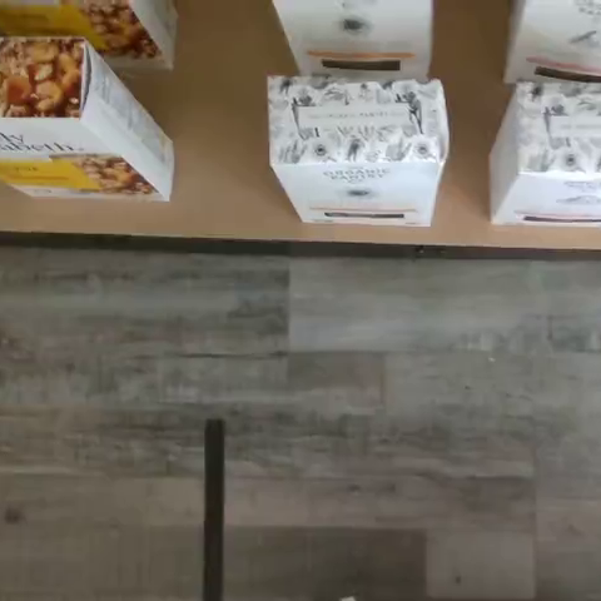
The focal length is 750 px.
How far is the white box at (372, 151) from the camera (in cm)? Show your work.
Physical size ≈ 12.3 cm
Edge pixels: (270, 149), (447, 153)
Size in pixels = √((447 - 270)² + (153 - 149)²) = 177 px
Depth = focal length · physical size / size in pixels = 750 · 12.3 / 177 = 52.1 cm
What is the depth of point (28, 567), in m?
0.74
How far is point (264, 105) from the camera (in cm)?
71.5
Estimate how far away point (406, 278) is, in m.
0.77
